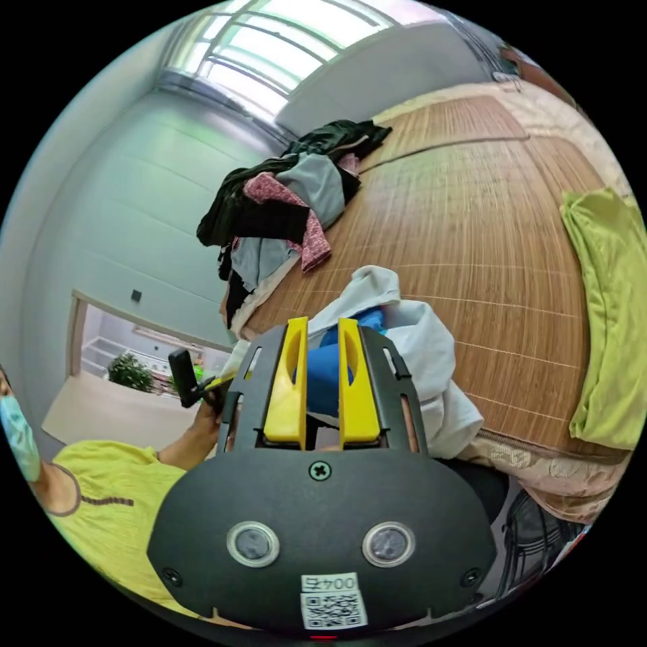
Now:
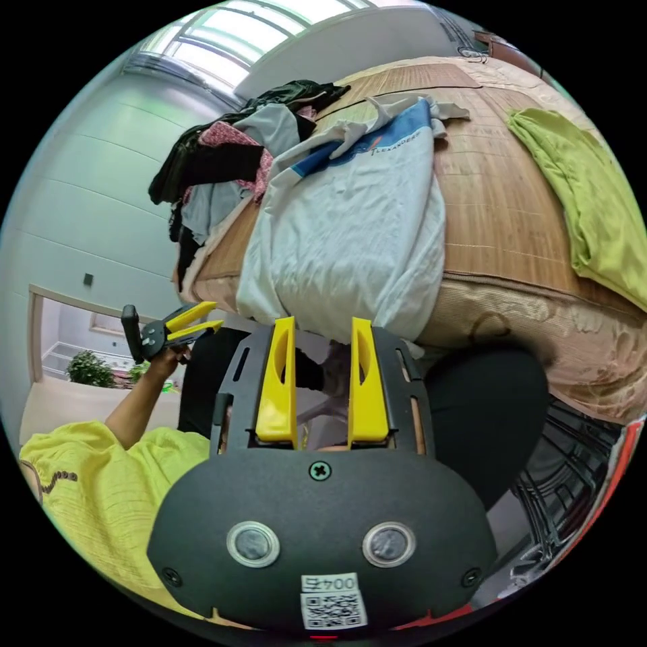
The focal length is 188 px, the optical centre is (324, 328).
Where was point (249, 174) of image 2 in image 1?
[296, 235]
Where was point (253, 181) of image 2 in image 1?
[300, 244]
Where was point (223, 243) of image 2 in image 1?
[272, 300]
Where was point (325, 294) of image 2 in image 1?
hidden
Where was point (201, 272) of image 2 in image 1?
[250, 320]
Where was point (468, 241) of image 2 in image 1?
[486, 394]
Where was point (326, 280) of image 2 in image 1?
hidden
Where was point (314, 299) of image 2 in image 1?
hidden
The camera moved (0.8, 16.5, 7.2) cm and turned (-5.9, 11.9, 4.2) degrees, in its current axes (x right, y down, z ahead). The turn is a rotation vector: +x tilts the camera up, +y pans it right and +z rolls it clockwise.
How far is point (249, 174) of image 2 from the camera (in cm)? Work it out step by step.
Same point in image 1: (296, 235)
Lens distortion: too large to triangulate
Estimated depth ≈ 55.0 cm
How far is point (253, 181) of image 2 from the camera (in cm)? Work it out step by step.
Same point in image 1: (300, 244)
Lens distortion: too large to triangulate
Estimated depth ≈ 56.2 cm
